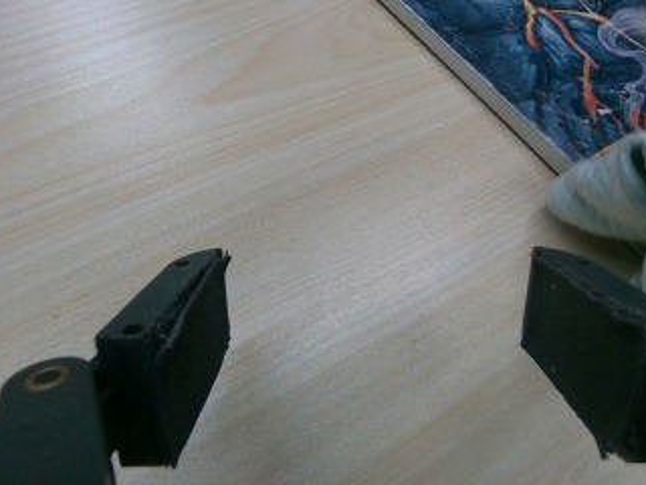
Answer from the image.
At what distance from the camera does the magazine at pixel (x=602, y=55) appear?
0.173 meters.
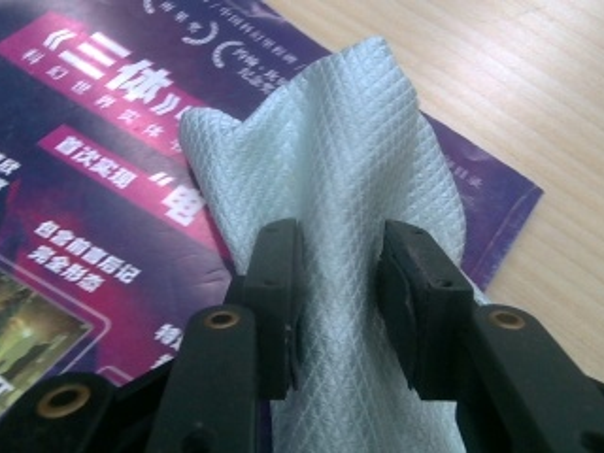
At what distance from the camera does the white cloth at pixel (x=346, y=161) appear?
0.090 meters.
